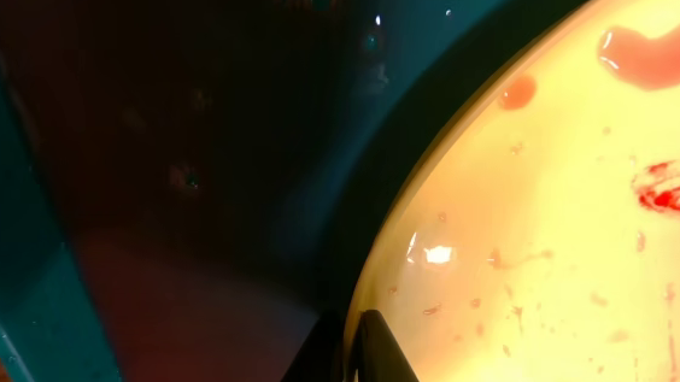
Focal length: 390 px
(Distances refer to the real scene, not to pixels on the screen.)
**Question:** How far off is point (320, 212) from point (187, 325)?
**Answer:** 48 mm

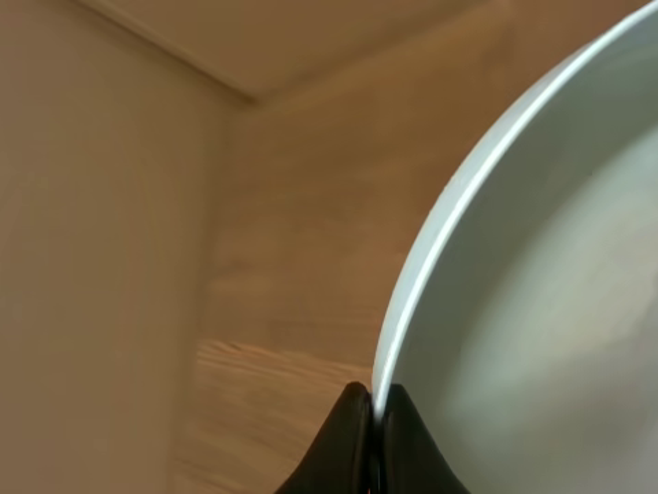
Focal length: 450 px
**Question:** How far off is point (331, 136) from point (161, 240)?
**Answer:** 307 mm

